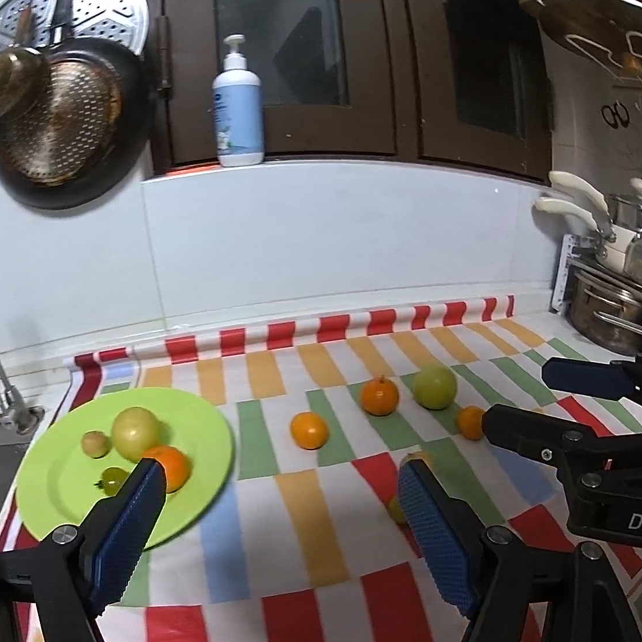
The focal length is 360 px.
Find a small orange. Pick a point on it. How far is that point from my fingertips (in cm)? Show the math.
Where the fingertips would meet: pixel (280, 461), depth ≈ 13.1 cm
Small orange: pixel (309, 431), depth ≈ 31.1 cm
Forward = object depth − fingertip depth = 31.1 − 13.1 = 18.0 cm
Right of the fingertips ≈ 2.5 cm
Down from the fingertips ≈ 2.0 cm
Distance = √(forward² + right² + down²) = √(18.0² + 2.5² + 2.0²) = 18.3 cm
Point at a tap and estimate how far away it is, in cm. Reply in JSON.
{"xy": [19, 418], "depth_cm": 37.4}
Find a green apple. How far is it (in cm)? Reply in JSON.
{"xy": [435, 384], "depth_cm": 34.1}
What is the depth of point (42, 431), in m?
0.363
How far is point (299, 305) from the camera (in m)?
0.490
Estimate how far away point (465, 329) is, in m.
0.511
